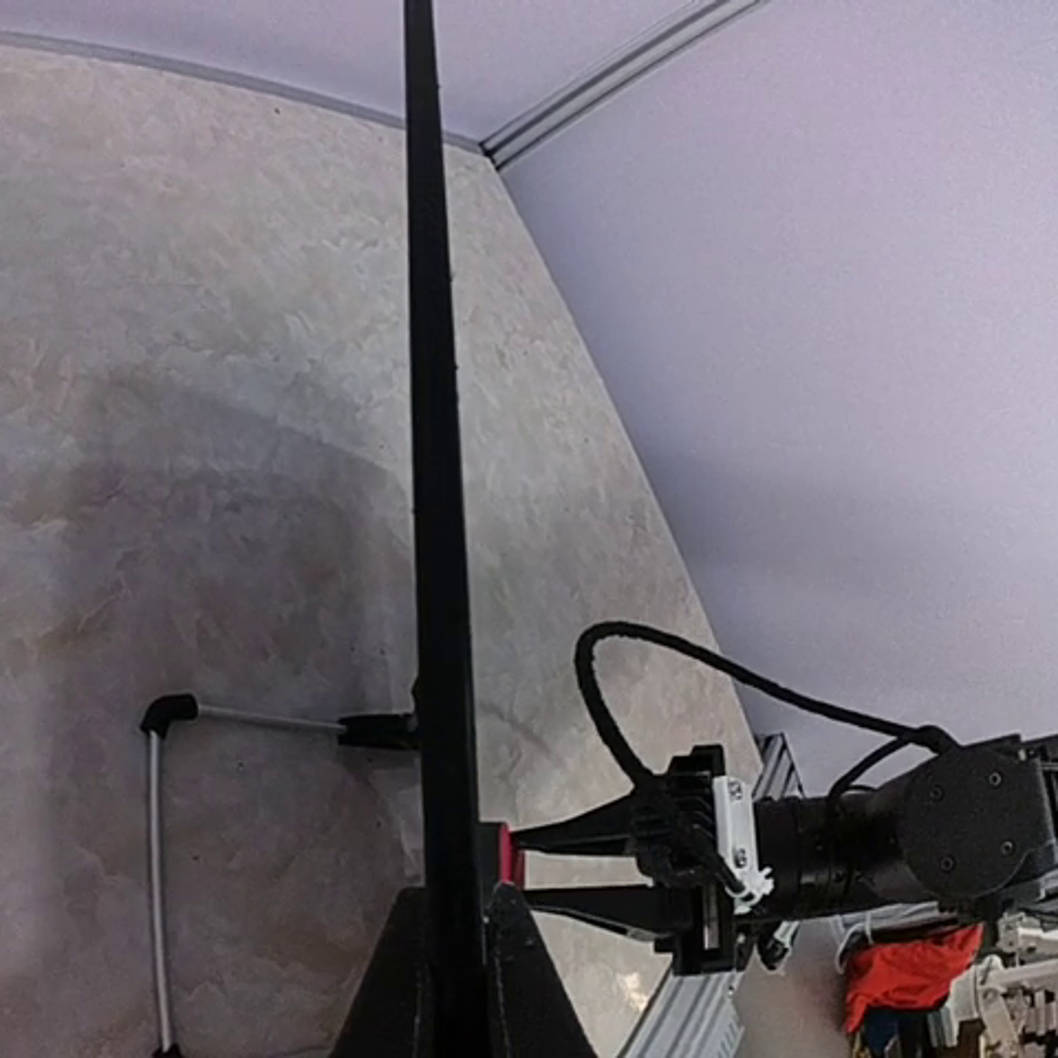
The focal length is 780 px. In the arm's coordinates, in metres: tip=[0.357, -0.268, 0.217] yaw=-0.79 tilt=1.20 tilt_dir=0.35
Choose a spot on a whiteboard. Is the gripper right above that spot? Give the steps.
Whiteboard: at (428, 331)
Going straight down, the gripper lands at: (9, 908)
Offset right in the picture ~ -0.028 m, after correcting for the viewing angle (in raw pixels, the point is right of the landing spot)
Offset up in the picture ~ 0.068 m
Picture right, in the arm's axes = (cos(yaw), sin(yaw)) = (cos(-0.79), sin(-0.79)) = (0.704, -0.710)
Picture up, in the arm's axes = (-sin(yaw), cos(yaw)) = (0.710, 0.704)
Move = offset right * picture right + offset up * picture up = -0.028 * (0.704, -0.710) + 0.068 * (0.710, 0.704) = (0.029, 0.068) m
Target = tip + move = (0.357, -0.268) + (0.029, 0.068) = (0.386, -0.200) m
Length of the move = sqrt(0.029**2 + 0.068**2) = 0.074 m
Lined up (within 0.02 m)? 0.074 >= 0.02, so no
